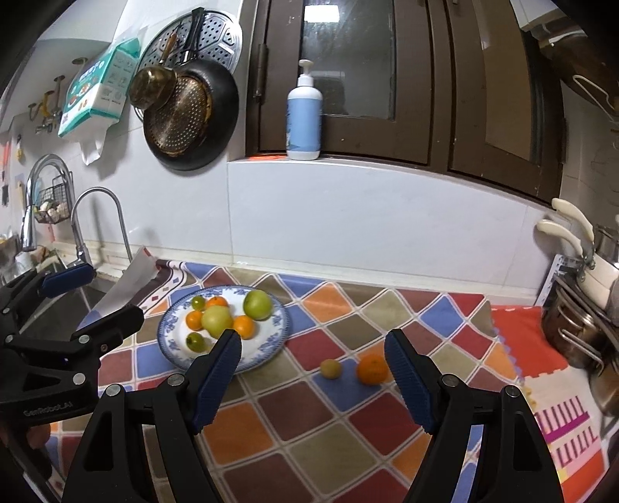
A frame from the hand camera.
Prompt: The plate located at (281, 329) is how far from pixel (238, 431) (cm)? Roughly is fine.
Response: 17 cm

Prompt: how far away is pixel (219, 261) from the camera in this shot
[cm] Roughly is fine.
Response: 47 cm

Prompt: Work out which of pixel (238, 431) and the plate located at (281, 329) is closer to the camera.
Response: pixel (238, 431)

